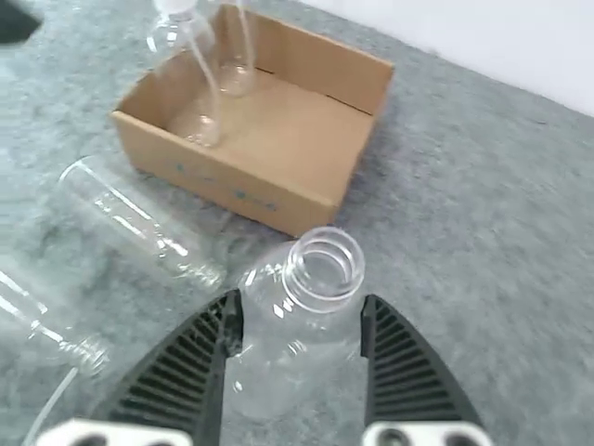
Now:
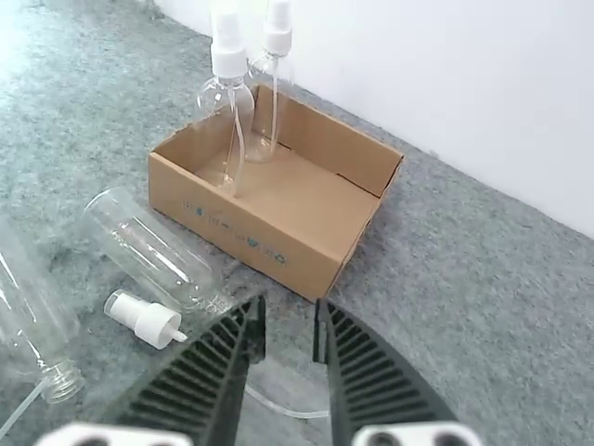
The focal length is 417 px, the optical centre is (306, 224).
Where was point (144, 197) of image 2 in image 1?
[123, 157]
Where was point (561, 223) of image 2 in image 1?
[577, 113]
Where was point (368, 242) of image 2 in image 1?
[366, 169]
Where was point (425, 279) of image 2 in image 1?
[430, 201]
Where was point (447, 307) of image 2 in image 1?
[453, 227]
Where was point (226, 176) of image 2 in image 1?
[206, 118]
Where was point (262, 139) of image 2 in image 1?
[239, 67]
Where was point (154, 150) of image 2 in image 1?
[118, 108]
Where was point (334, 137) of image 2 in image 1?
[317, 55]
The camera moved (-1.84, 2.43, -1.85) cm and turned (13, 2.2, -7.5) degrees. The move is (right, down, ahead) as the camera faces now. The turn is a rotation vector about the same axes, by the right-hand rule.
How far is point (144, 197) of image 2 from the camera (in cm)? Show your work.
Match in image 1: (123, 157)
Lens distortion: small
Without the rotation = (123, 157) rotated by (-13, -2.2, 7.5) degrees = (111, 227)
Parallax in x = 111 − 144 = -33 px
Pixels from centre = 111 − 306 = -195 px
Depth = (focal length × move right − pixels from centre × move ahead) / parallax = (417 × (-1.84) − (-195) × (-1.85)) / (-33) = (-767.28 − 360.75) / (-33) = -1128.03 / (-33) = 34.2 cm
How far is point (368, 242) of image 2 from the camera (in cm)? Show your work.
Match in image 1: (366, 169)
Lens distortion: small
Without the rotation = (366, 169) rotated by (-13, -2.2, 7.5) degrees = (350, 271)
Parallax in y = 271 − 242 = 29 px
Pixels from centre = 271 − 224 = 47 px
Depth = (focal length × move down − pixels from centre × move ahead) / parallax = (417 × 2.43 − 47 × (-1.85)) / 29 = (1013.31 − (-86.95)) / 29 = 1100.26 / 29 = 37.9 cm
